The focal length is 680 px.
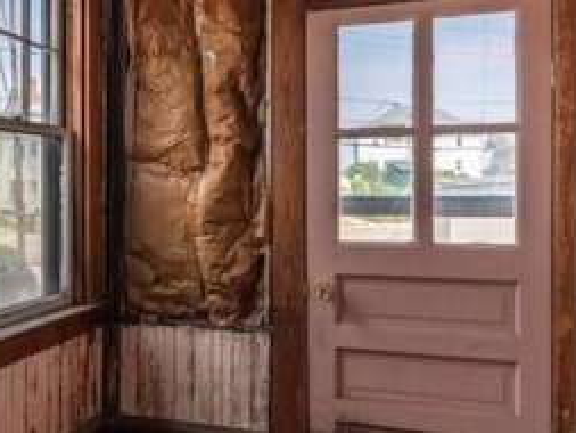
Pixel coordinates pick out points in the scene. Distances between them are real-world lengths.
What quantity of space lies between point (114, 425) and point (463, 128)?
208 centimetres

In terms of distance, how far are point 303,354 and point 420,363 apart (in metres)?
0.47

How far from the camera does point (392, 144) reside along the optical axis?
308 cm

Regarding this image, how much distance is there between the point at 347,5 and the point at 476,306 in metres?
1.37

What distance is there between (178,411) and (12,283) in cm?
108

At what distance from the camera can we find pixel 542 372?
3047 mm

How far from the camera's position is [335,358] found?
3146 mm

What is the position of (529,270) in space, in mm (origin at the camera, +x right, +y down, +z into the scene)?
(908, 207, 3032)

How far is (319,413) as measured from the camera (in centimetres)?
316

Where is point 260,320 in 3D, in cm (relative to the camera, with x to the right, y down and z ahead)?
(-15, 48, 324)

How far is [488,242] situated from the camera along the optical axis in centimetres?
306

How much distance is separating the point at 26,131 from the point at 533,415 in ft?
7.68

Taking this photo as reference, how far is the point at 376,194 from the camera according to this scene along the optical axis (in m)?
3.10

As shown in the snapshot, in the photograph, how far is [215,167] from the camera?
10.4ft

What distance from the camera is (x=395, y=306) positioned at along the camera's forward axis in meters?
3.10

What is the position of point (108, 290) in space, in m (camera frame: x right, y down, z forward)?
(-0.89, 0.37, 3.27)

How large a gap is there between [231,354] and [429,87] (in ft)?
4.78

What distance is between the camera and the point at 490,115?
3042 millimetres
